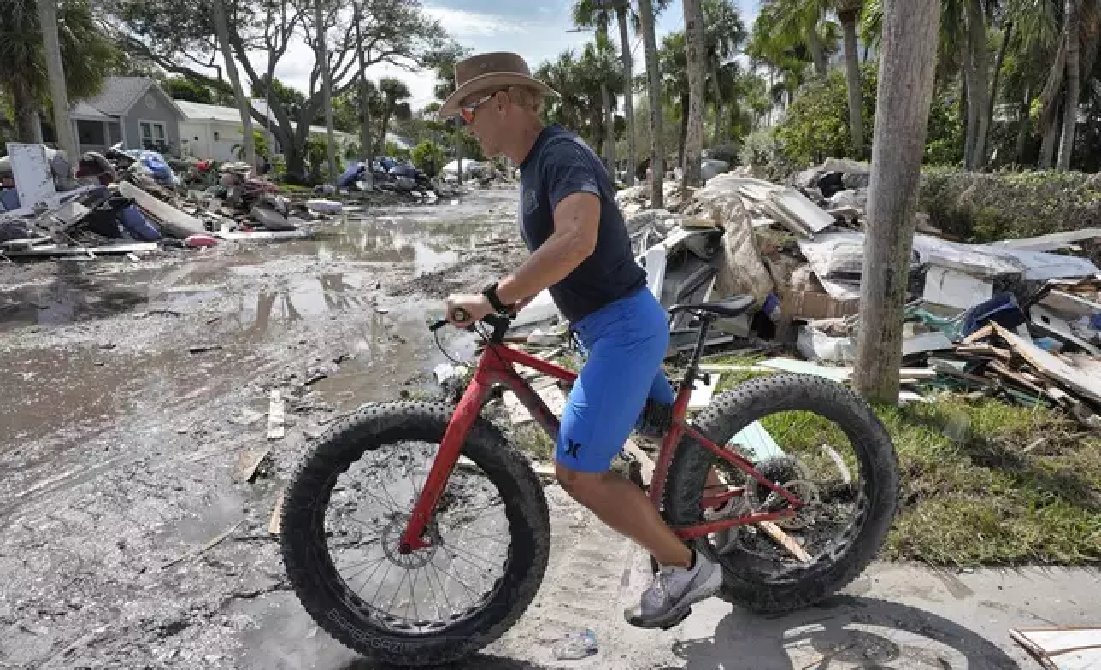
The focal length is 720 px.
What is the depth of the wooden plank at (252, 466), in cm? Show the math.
Edge pixels: (261, 446), (238, 482)
Physical size ~ 28.6 cm
Size in pixels = sqrt((261 - 238)**2 + (482 - 446)**2) = 43 px
Depth = focal length * physical size / size in pixels = 720 * 28.6 / 43 = 478.9 cm
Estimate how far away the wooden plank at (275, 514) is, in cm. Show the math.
Edge pixels: (281, 492), (276, 535)
Physical size ~ 23.2 cm
Size in pixels = sqrt((281 - 276)**2 + (535 - 492)**2) = 43 px
Depth = focal length * physical size / size in pixels = 720 * 23.2 / 43 = 388.5 cm
